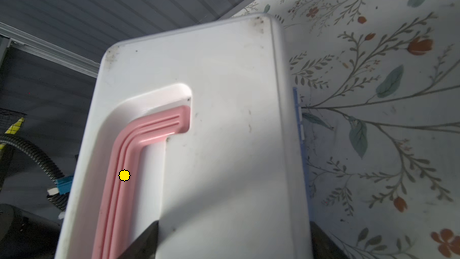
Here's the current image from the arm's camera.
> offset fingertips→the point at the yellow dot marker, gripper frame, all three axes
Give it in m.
left: 0.063, up: 0.022 and forward: 0.018
